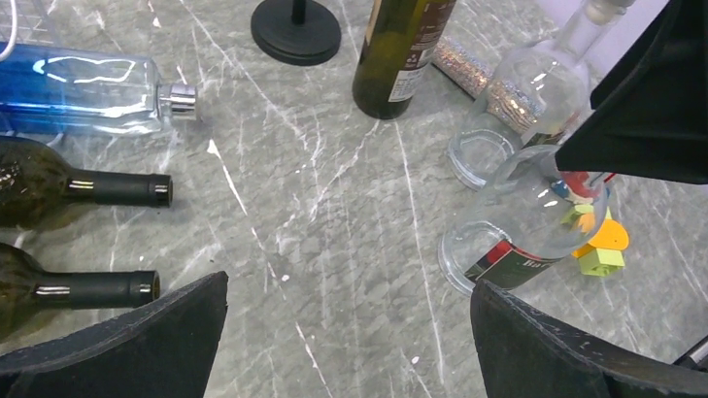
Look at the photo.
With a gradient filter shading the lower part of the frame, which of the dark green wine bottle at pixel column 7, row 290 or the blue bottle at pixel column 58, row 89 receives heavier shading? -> the dark green wine bottle
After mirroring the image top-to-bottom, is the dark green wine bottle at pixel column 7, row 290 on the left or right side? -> left
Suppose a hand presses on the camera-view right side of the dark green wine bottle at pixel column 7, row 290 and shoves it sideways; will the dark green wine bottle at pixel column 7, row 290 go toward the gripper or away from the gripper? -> away from the gripper
